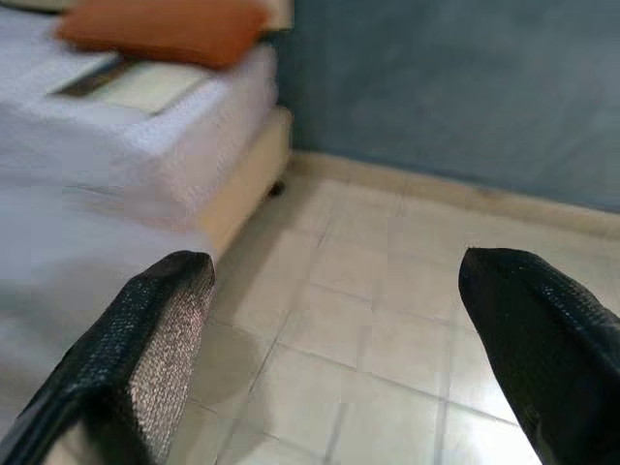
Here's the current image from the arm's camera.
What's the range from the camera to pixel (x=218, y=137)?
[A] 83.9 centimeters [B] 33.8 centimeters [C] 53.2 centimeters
A
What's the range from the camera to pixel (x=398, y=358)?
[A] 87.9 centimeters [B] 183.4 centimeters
A
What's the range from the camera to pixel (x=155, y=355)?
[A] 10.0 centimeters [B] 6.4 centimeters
B
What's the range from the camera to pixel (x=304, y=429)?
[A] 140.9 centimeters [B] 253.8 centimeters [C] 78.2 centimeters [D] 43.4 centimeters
C
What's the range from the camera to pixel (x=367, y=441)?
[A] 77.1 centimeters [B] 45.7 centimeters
A
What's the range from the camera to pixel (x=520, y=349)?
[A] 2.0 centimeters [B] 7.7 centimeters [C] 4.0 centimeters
B
